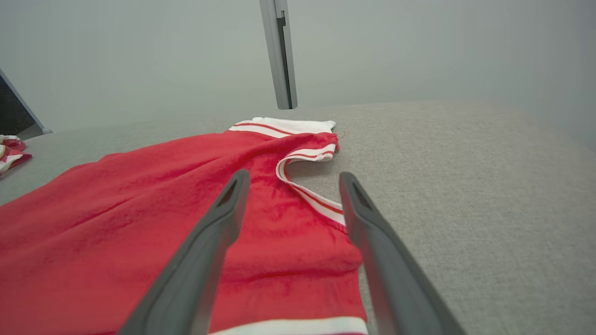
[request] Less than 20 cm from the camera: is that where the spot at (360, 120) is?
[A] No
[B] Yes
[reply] [A]
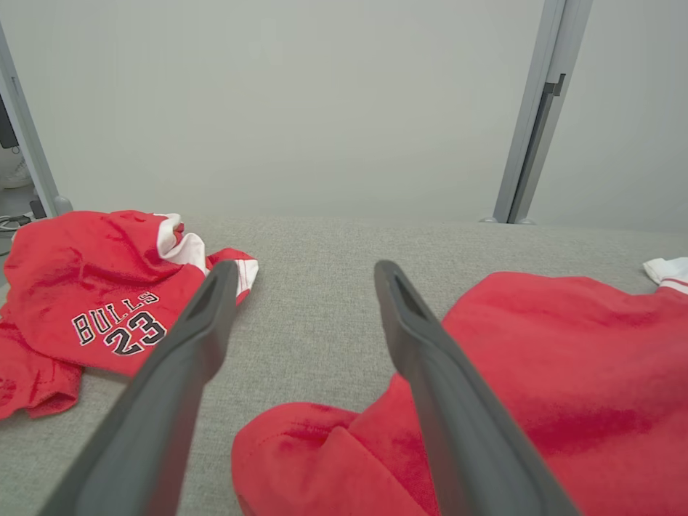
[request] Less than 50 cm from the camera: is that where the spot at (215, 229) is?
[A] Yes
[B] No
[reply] [A]
